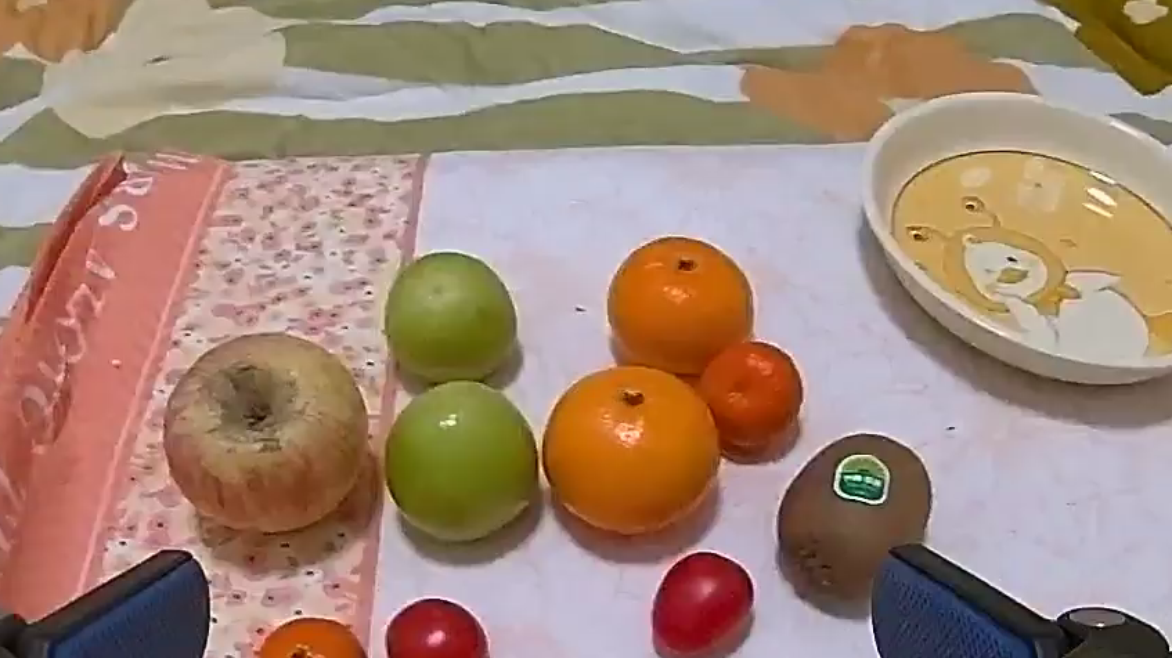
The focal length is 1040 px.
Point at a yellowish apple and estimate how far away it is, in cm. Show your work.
Location: (269, 431)
Opposite edges: (164, 446), (367, 422)
Apparent size = √((367 − 164)² + (446 − 422)²) = 204 px
Real size ≈ 7.2 cm
Distance = focal length × real size / apparent size = 1040 × 7.2 / 204 = 36.7 cm
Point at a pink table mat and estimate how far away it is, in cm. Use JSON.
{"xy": [1044, 510], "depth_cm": 35.8}
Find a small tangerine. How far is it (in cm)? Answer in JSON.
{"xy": [749, 394], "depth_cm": 37.3}
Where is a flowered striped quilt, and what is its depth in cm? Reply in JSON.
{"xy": [417, 15], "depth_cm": 100.0}
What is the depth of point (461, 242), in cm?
48.7
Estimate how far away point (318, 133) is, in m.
0.895
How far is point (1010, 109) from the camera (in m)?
0.500
